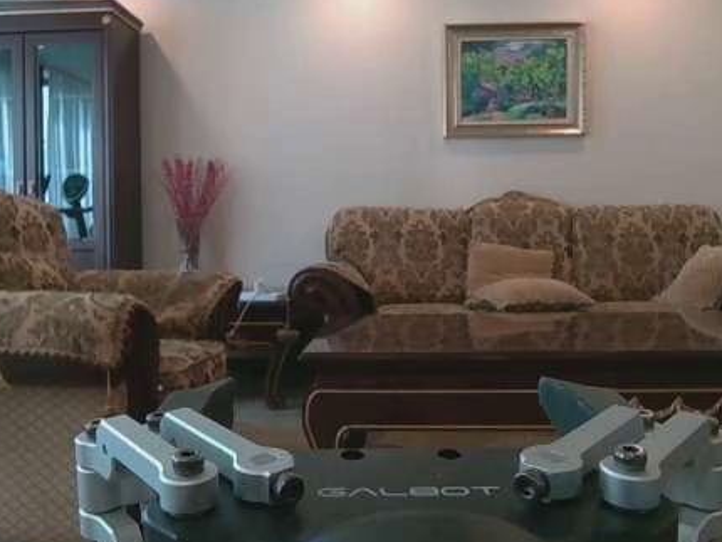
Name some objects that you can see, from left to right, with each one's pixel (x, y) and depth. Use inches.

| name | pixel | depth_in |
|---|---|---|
| pink flower vase | [188, 257] | 147.2 |
| wooden side table | [262, 328] | 120.6 |
| beige throw pillow | [487, 262] | 133.7 |
| gold framed painting | [502, 79] | 149.2 |
| beige throw pillow | [519, 294] | 114.3 |

